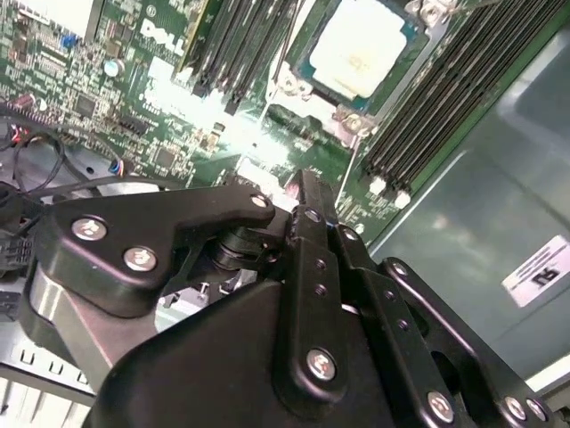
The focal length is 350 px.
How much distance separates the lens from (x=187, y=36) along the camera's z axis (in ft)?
0.676

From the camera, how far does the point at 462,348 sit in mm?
99

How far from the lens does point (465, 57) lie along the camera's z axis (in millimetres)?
204

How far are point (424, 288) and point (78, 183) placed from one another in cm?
22.8

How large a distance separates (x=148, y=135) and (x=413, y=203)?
0.190 m

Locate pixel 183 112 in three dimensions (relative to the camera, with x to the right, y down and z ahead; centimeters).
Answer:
(-6.6, -6.4, 22.9)

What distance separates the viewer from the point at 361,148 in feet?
0.778

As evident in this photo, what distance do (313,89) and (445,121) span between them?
0.087m

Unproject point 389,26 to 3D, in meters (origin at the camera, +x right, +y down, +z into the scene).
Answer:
(0.058, -0.102, 0.193)

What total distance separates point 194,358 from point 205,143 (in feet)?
0.641

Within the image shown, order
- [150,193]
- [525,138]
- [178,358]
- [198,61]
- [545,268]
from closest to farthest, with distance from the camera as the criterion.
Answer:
[178,358] → [150,193] → [545,268] → [525,138] → [198,61]

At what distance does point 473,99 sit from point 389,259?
0.144m

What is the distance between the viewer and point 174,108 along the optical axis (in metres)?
0.228

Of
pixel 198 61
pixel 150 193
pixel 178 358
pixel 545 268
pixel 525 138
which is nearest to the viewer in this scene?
pixel 178 358

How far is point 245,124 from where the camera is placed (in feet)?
0.760

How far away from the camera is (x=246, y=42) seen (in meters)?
0.204

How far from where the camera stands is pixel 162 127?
23.5cm

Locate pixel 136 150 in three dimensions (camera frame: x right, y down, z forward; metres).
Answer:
(-0.102, -0.042, 0.244)

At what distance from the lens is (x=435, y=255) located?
20.8cm

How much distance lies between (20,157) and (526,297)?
33.1 centimetres

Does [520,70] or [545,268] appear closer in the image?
[545,268]

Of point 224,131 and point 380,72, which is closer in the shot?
point 380,72
